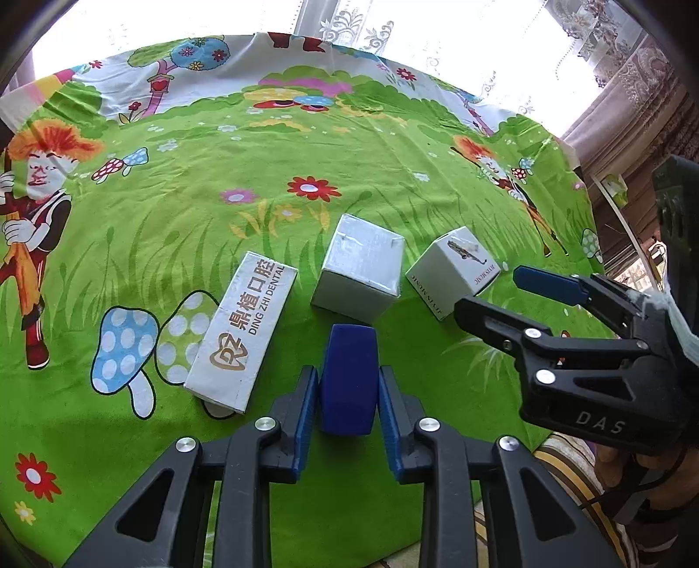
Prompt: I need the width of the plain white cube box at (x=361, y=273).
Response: Roughly 40 mm

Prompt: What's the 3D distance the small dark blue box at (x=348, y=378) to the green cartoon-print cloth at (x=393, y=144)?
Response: Roughly 278 mm

